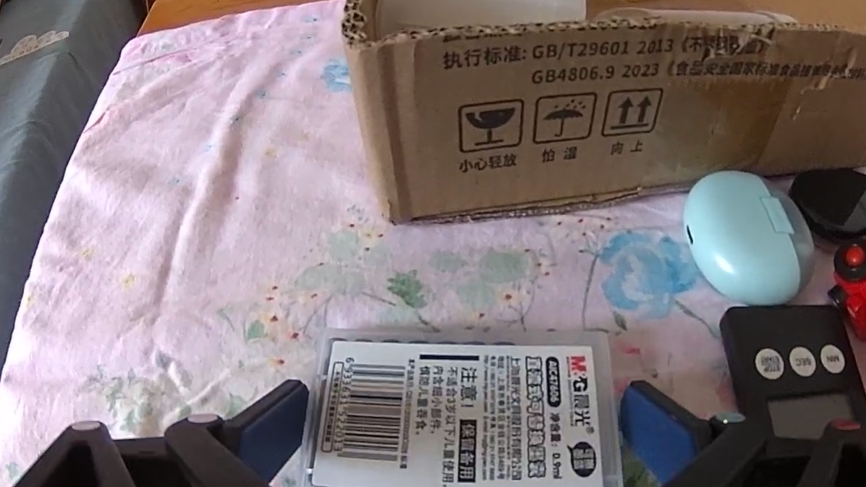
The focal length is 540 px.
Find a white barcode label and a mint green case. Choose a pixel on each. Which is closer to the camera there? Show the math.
White barcode label: at (463, 426), depth ≈ 13.4 cm
Mint green case: at (745, 238), depth ≈ 16.6 cm
Depths: 13.4 < 16.6
Closer: white barcode label
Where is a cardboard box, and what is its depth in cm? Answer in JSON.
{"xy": [618, 115], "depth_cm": 16.7}
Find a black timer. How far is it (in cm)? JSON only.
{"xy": [796, 390], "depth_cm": 14.4}
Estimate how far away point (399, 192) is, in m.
0.177
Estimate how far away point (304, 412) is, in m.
0.131
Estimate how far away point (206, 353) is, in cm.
16.2
